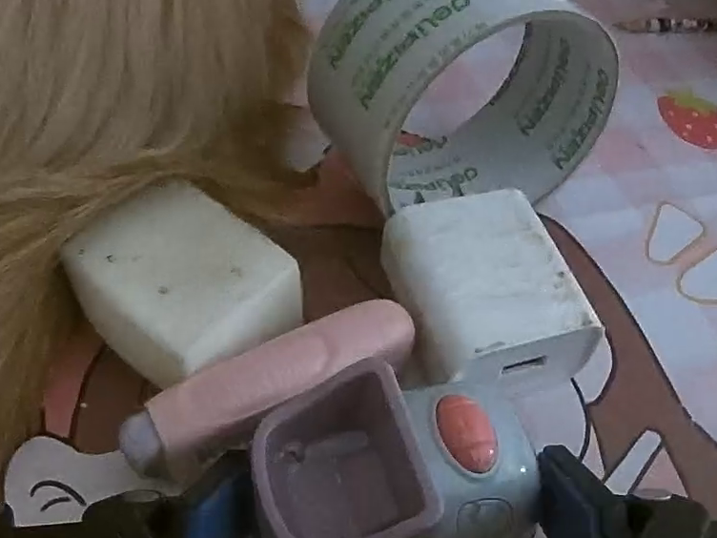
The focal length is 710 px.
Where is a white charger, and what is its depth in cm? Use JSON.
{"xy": [490, 281], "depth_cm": 17.9}
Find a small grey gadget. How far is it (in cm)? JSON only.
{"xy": [399, 491], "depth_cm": 11.9}
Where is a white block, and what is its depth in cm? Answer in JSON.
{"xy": [180, 281], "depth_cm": 16.5}
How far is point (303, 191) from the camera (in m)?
0.227
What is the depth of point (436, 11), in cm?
16.6
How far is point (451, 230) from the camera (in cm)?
18.8
